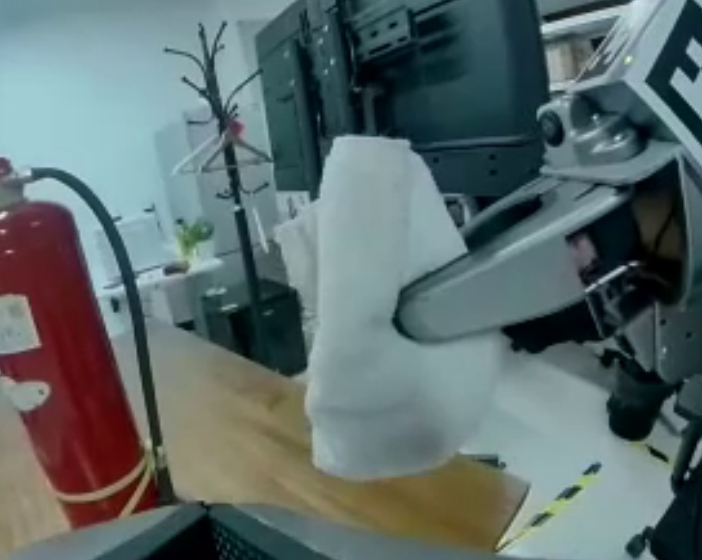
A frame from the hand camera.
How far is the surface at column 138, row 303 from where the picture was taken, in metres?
Around 0.38 m.
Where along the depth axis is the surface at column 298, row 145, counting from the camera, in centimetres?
Around 145 cm.
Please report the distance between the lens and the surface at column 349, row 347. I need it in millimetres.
Around 160 mm.
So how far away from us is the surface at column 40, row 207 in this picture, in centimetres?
Around 27 cm.
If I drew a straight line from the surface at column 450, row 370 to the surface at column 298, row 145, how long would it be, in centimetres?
Around 141 cm.
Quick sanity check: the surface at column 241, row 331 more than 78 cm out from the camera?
Yes.
